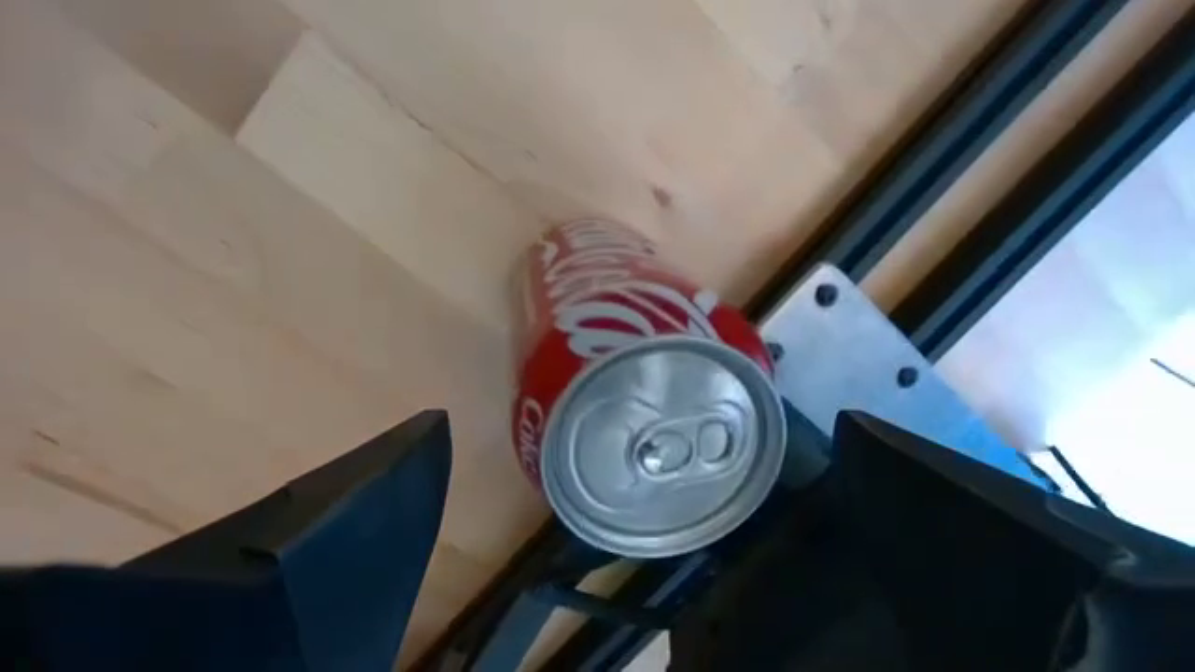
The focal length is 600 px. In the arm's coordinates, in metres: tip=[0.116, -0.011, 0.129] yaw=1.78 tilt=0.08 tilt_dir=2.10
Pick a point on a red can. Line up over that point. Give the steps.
Red can: at (652, 439)
Spot straight below the gripper: (641, 397)
Gap right in the picture ≈ 0.003 m
Gap up in the picture ≈ -0.010 m
Picture right, in the arm's axes = (cos(yaw), sin(yaw)) = (cos(1.78), sin(1.78)) = (-0.208, 0.978)
Picture up, in the arm's axes = (-sin(yaw), cos(yaw)) = (-0.978, -0.208)
Move = gap right × picture right + gap up × picture up = 0.003 × (-0.208, 0.978) + (-0.010) × (-0.978, -0.208) = (0.009, 0.005) m
New position = tip + move = (0.116, -0.011) + (0.009, 0.005) = (0.125, -0.006) m
Length of the move = √(0.009² + 0.005²) = 0.010 m
Lined up before moving (within 0.02 m)? 0.010 < 0.02, so yes
